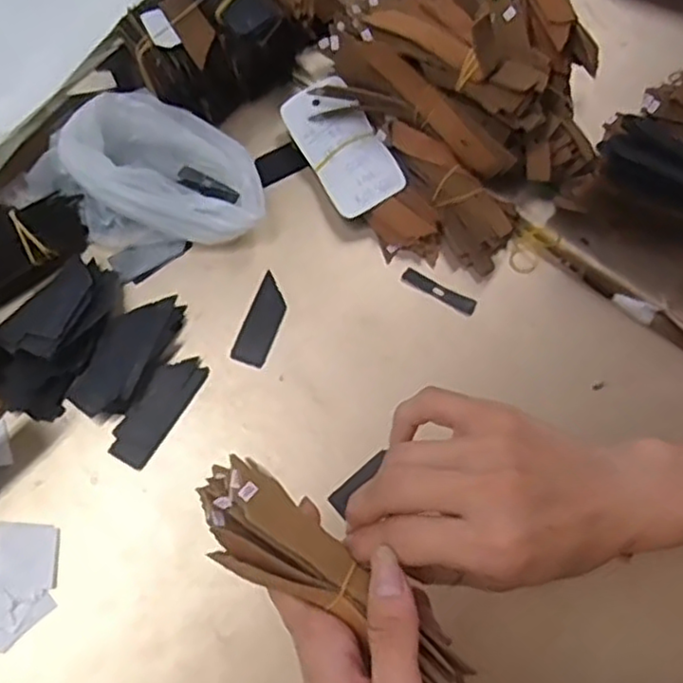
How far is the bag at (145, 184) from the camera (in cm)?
46.6
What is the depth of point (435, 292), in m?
0.476
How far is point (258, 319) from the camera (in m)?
0.464
